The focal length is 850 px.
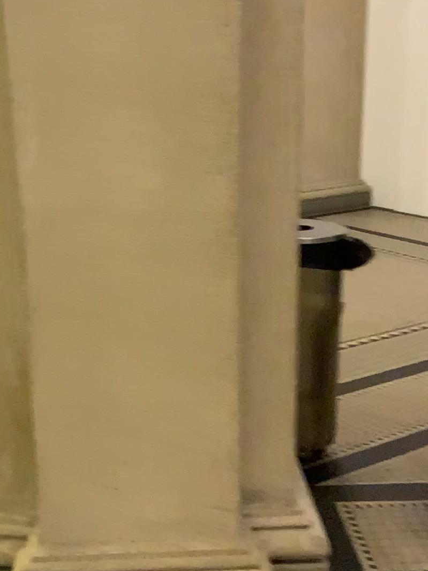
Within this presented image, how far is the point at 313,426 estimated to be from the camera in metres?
3.48

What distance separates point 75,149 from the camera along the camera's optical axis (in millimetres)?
1972

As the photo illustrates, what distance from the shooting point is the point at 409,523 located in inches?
113

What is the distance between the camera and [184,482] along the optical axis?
2225 mm

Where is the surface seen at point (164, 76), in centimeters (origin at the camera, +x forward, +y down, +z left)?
(195, -48, 11)

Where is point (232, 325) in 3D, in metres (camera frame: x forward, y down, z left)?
(2.13, 0.10, -0.05)

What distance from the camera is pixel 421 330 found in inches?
191

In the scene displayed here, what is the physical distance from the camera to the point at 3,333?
2.27m

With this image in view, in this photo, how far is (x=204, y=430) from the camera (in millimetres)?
2190

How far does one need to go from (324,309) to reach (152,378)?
1180 mm

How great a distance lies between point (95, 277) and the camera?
206cm

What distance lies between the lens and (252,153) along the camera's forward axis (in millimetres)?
2148

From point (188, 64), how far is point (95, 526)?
1.21m

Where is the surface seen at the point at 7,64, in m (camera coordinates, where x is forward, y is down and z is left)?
(1.98, -0.52, 0.49)
